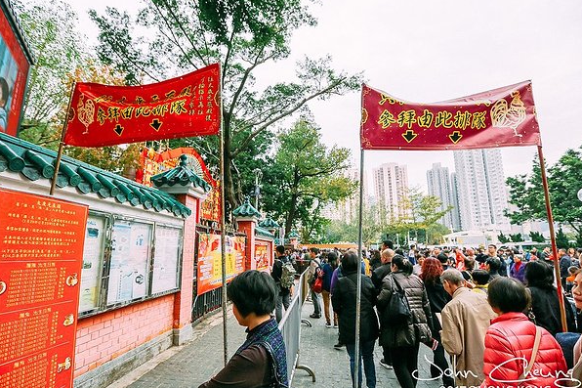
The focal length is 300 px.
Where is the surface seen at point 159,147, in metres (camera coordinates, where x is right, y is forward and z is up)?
(-7.68, 17.26, 2.72)

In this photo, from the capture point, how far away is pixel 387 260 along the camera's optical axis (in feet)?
17.2

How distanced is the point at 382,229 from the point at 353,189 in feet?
64.5

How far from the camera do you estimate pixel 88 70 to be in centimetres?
1370

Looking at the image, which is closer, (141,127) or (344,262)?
(141,127)

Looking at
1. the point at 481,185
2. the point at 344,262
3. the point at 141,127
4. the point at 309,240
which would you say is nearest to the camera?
the point at 141,127

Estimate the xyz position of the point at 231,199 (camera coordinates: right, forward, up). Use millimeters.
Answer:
(-3084, 15431, -314)

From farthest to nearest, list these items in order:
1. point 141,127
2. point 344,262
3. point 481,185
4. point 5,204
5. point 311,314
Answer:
point 481,185, point 311,314, point 344,262, point 141,127, point 5,204

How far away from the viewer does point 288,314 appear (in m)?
3.35

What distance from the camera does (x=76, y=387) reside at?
3.44 metres

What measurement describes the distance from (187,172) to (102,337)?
3.49 m

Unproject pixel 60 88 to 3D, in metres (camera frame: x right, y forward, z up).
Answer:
(-10.61, 13.50, 4.83)

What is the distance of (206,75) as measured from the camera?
3.32 meters

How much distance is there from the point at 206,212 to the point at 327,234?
172 ft

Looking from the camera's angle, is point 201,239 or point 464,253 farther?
point 464,253

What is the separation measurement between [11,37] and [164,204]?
4.45m

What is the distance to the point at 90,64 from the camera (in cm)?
1357

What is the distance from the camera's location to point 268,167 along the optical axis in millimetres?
25214

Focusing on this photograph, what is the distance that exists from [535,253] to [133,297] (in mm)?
14112

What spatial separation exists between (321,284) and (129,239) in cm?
516

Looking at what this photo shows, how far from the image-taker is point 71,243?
255cm

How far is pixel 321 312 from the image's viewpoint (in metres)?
9.77

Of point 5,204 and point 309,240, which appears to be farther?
point 309,240
